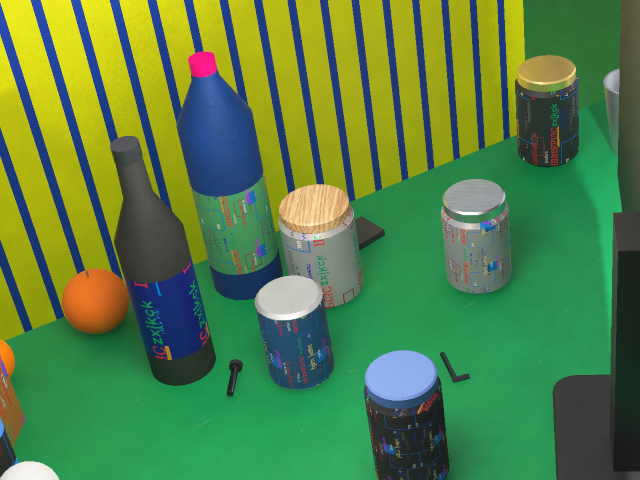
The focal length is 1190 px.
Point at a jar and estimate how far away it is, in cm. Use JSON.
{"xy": [547, 111], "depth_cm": 154.5}
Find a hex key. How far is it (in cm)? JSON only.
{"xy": [451, 370], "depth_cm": 130.5}
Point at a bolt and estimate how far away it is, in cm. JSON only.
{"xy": [234, 370], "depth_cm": 134.3}
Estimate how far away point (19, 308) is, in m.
1.847
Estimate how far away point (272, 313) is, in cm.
125.9
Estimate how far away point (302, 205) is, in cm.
138.2
